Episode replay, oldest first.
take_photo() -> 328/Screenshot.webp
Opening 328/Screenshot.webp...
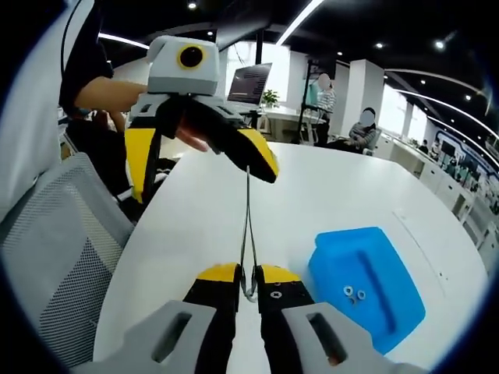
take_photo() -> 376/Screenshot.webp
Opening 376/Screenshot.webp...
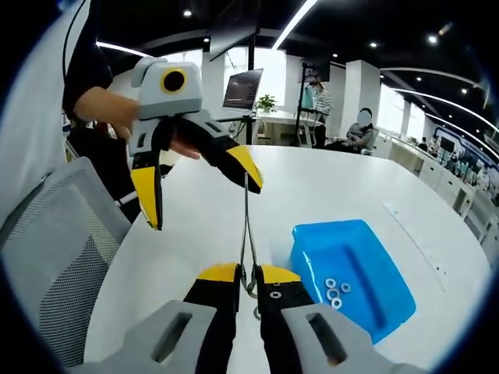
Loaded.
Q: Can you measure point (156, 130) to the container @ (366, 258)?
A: 0.307 m
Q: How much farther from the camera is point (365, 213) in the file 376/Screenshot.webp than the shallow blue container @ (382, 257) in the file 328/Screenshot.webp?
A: 0.134 m
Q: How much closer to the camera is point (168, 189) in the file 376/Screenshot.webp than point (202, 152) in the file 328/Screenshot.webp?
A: 0.157 m
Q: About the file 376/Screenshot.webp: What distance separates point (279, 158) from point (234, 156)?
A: 0.434 m
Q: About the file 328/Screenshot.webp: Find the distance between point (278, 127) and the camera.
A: 2.724 m
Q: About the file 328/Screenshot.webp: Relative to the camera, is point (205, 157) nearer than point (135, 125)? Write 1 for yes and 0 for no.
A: 0
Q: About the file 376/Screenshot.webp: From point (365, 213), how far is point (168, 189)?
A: 0.453 m
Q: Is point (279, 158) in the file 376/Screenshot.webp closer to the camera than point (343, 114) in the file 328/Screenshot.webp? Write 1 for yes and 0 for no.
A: 1
